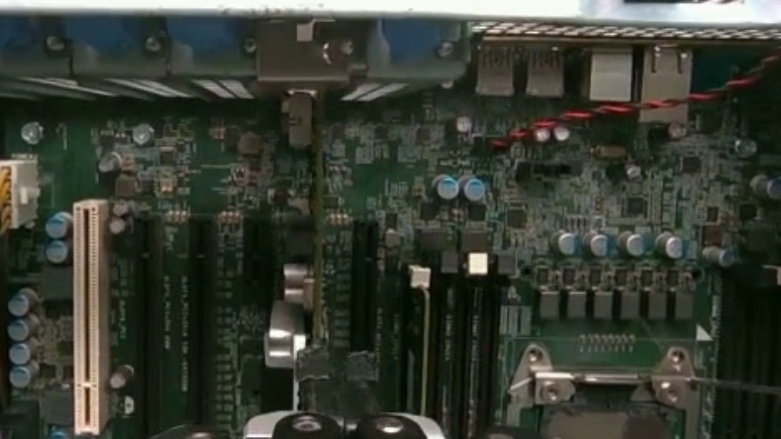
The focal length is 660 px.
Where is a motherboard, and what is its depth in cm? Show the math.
Location: (469, 256)
Endpoints: (9, 258), (751, 275)
Apparent size = √((751 - 9)² + (275 - 258)²) = 742 px
Real size ≈ 28.4 cm
Depth = focal length × real size / apparent size = 660 × 28.4 / 742 = 25.3 cm
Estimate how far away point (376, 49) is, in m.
0.14
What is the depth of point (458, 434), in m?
0.25
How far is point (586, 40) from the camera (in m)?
0.21
